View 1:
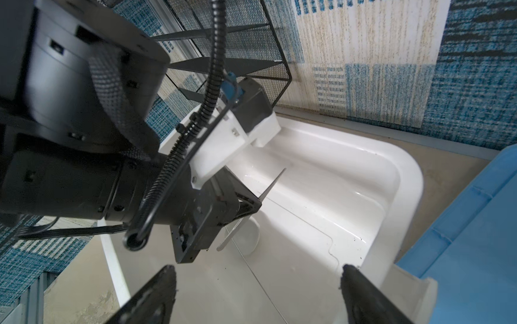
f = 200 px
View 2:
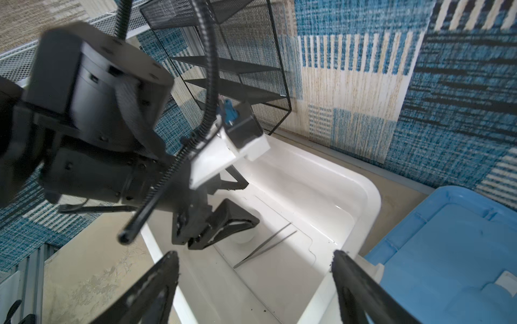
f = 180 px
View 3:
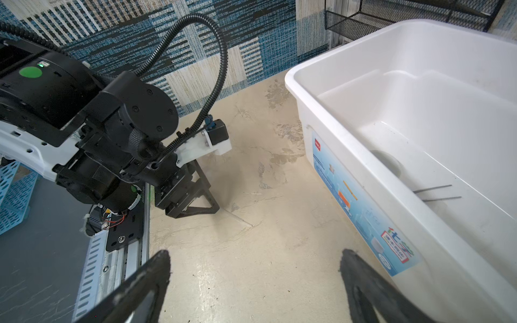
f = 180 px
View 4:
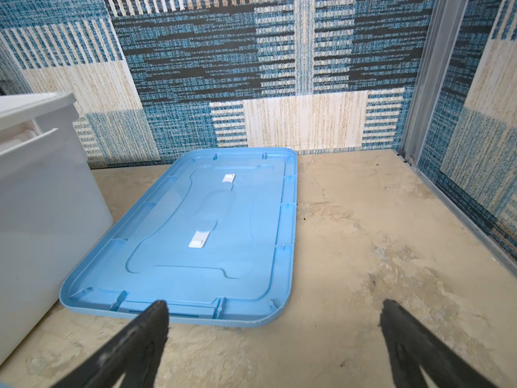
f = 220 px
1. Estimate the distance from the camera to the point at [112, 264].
Around 11.0 inches.
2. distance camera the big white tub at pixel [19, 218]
Maybe 8.5 inches.
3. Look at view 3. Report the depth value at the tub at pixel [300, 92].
It's roughly 9.4 inches from the lens.
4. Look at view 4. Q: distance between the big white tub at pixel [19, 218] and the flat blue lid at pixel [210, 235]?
roughly 6.9 inches
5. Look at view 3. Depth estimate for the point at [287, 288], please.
That's 10.2 inches.
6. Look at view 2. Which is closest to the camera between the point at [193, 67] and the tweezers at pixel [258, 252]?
Closer: the tweezers at pixel [258, 252]
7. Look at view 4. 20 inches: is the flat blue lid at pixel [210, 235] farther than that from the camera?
No
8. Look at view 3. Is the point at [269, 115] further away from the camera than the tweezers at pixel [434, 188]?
Yes
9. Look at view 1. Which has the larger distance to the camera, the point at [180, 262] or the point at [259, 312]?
The point at [259, 312], I'd say.
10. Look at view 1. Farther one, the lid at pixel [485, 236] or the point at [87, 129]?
The more distant is the lid at pixel [485, 236].
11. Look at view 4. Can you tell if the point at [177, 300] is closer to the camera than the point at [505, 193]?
Yes
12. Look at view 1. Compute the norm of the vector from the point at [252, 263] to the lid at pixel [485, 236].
About 11.7 inches apart.
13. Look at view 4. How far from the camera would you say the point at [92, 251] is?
It's 11.4 inches away.
